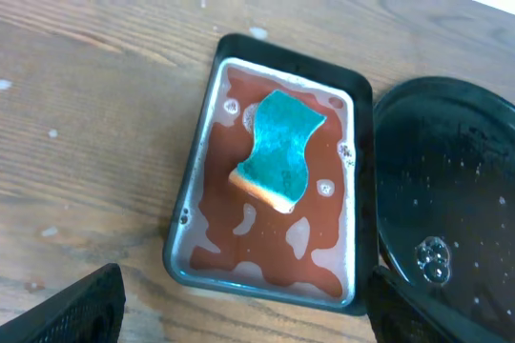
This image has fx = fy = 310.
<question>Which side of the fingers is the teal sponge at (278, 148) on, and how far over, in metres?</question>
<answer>From here, 0.032 metres to the right.</answer>
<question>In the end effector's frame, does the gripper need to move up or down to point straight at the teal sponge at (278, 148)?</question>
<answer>Go down.</answer>
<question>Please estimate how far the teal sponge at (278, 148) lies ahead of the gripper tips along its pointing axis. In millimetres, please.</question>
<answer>Roughly 214 millimetres.</answer>
